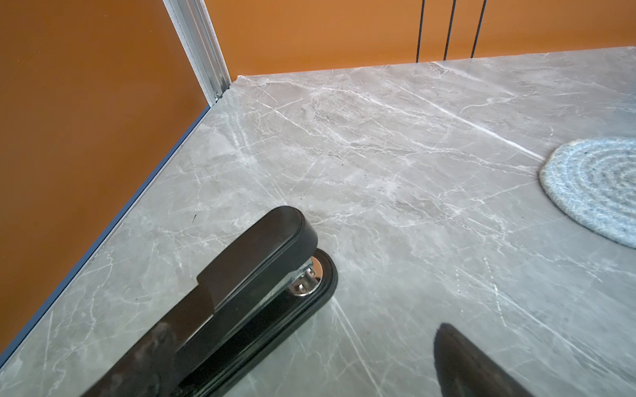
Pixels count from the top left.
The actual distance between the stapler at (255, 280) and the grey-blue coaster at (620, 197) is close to 0.246 m.
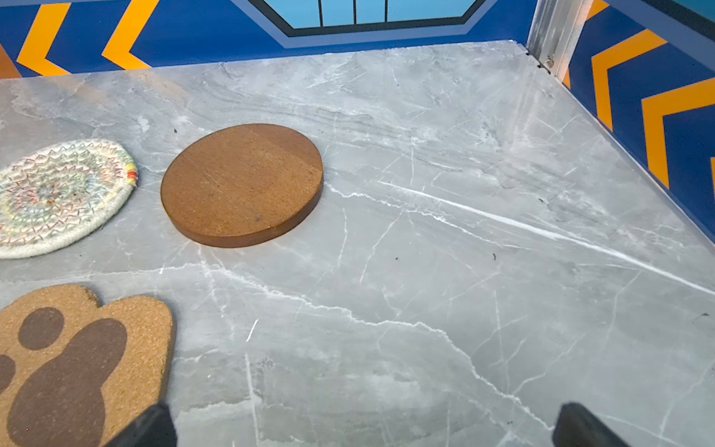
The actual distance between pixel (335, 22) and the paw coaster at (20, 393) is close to 0.386 m.
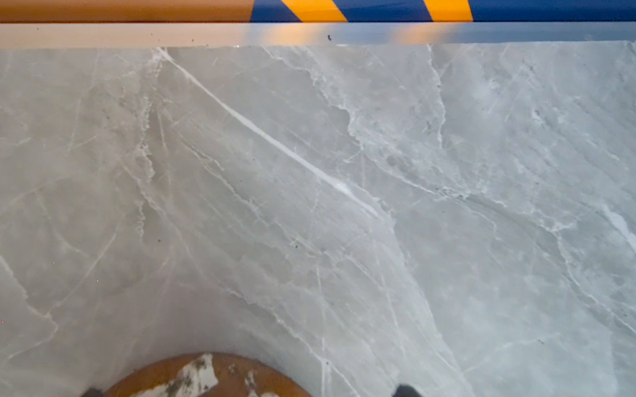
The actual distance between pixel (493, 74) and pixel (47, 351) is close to 0.233 m.
